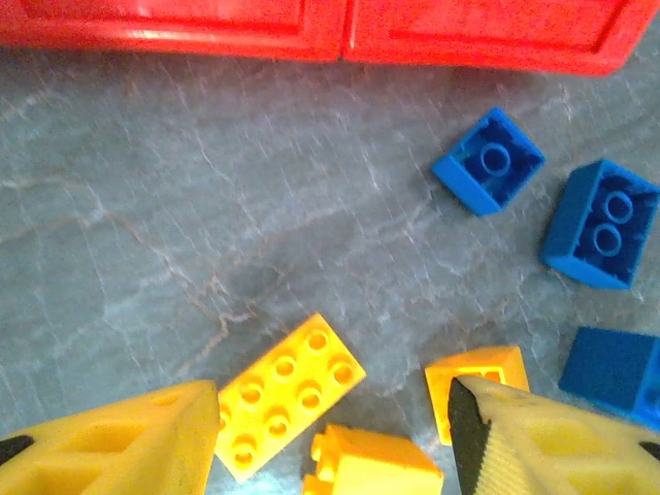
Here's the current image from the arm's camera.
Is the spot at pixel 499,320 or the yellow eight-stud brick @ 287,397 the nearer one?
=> the yellow eight-stud brick @ 287,397
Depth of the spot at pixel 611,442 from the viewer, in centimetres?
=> I'd estimate 6.2 centimetres.
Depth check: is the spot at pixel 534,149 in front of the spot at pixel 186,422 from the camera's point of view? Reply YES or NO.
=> NO
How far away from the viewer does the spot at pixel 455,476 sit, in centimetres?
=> Around 17.5 centimetres.
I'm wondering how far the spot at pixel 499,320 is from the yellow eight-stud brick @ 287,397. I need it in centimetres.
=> approx 10.1 centimetres
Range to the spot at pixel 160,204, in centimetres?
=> Estimated at 16.6 centimetres.
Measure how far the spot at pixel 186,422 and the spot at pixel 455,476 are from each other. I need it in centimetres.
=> Approximately 14.5 centimetres.
